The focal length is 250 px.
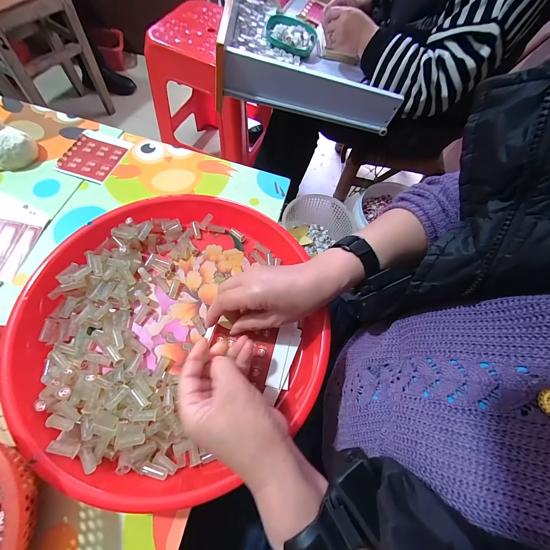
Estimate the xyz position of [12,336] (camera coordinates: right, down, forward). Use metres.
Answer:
(-0.265, 0.062, 0.255)

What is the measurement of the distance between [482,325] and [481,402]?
55mm

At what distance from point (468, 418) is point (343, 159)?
3.015 feet

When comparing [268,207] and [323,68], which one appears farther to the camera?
[323,68]

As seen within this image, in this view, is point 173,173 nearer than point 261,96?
Yes

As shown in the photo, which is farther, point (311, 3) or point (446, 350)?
point (311, 3)

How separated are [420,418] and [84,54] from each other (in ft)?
5.155

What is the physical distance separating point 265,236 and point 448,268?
8.76 inches

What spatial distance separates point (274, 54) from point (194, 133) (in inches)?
28.77

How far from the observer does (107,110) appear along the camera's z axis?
123.5 cm

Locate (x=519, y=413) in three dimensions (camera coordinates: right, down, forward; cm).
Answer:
(15.2, 8.7, 15.8)

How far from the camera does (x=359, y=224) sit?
81.6 cm

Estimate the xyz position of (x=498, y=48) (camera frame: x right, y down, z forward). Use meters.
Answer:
(0.411, -0.418, 0.467)

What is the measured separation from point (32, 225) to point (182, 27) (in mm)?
777

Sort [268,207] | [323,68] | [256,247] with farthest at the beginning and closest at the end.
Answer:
1. [323,68]
2. [268,207]
3. [256,247]

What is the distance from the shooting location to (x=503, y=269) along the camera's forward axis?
175 mm

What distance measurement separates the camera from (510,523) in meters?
0.132

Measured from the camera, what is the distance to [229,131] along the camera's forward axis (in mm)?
850

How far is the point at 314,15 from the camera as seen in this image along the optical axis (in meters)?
0.724

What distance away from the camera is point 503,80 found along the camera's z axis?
155 millimetres

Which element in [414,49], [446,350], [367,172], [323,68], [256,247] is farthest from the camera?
[367,172]

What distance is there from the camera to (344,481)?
18.7 cm

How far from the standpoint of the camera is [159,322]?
307 mm
